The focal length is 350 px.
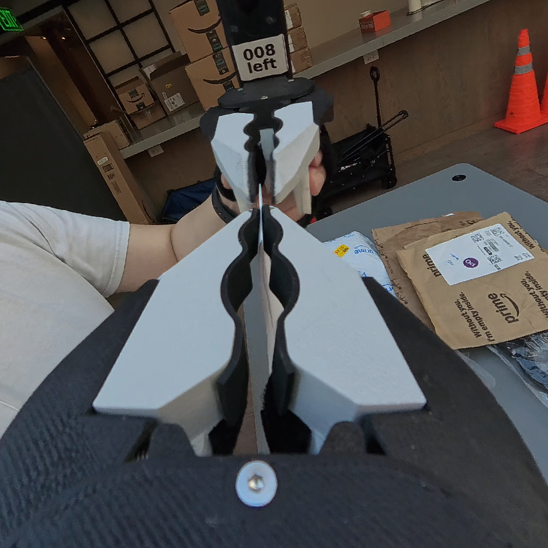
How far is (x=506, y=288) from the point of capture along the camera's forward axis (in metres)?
0.629

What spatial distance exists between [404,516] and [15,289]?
1.511 ft

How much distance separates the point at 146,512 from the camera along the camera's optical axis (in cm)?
5.0

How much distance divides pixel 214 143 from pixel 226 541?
0.192m

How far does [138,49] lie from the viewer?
397.8cm

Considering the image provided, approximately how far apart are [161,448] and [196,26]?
8.796 ft

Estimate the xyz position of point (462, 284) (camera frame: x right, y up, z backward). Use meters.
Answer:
(0.350, -0.013, -0.660)

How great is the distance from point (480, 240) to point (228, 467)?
778 mm

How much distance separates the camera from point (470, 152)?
2744 millimetres

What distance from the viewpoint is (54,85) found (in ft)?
12.601

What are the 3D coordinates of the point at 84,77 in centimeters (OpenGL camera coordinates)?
(-236.6, 247.7, -404.1)

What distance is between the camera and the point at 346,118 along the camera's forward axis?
2753 millimetres

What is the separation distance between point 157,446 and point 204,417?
1.4 cm

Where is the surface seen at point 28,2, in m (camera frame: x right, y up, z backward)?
(-2.807, 3.112, -3.585)

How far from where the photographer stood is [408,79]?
2.622m

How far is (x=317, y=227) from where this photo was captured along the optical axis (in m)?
1.067

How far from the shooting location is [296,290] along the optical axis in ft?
0.305
